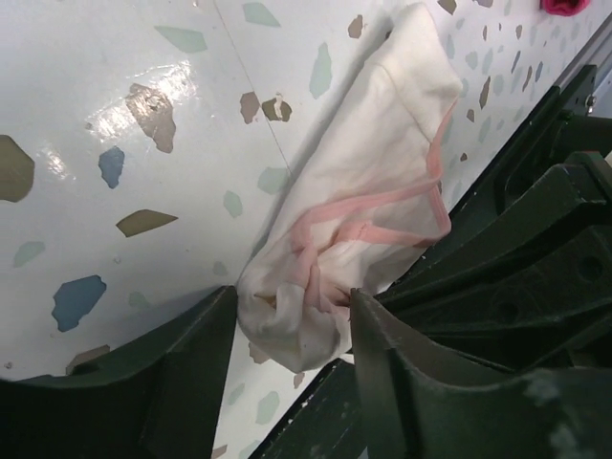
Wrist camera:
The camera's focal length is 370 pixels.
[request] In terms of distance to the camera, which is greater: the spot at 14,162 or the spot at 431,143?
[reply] spot at 431,143
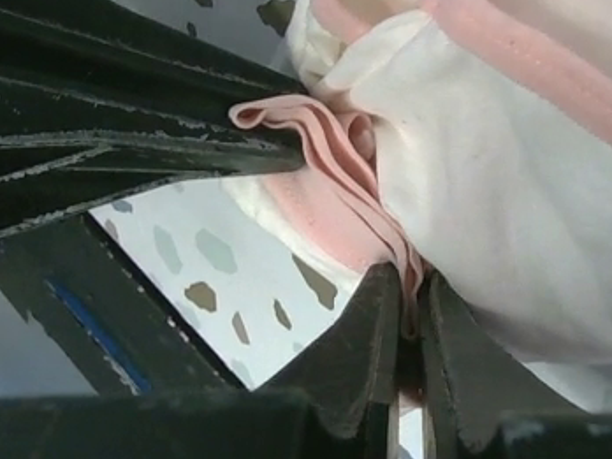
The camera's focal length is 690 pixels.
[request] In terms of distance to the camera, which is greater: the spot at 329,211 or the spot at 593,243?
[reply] spot at 329,211
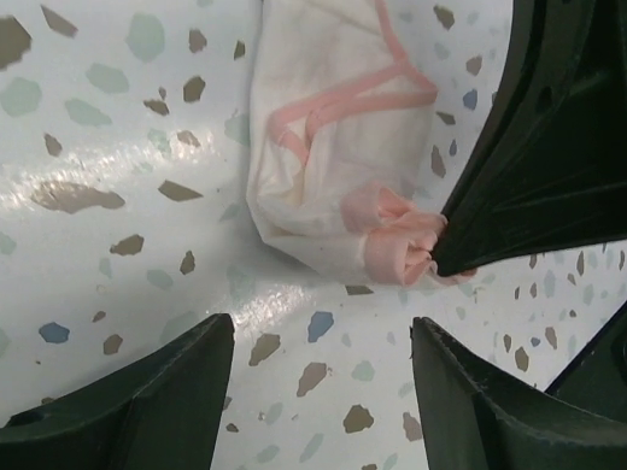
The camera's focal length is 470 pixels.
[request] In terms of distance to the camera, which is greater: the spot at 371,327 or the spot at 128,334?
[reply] spot at 371,327
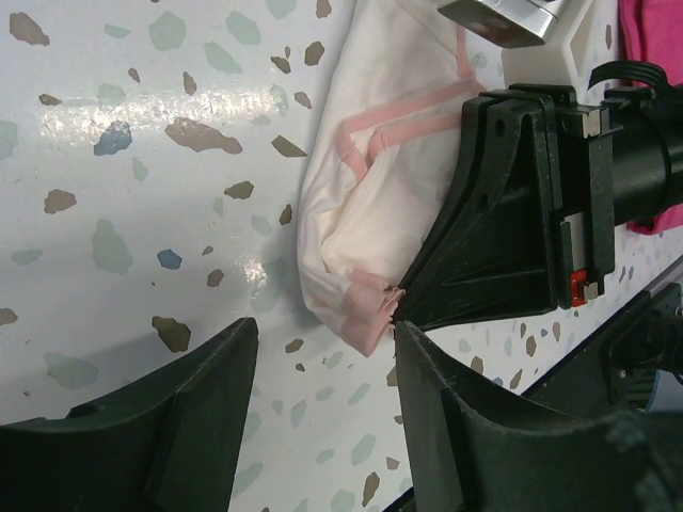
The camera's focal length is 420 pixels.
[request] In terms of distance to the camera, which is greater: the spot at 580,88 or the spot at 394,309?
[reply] spot at 394,309
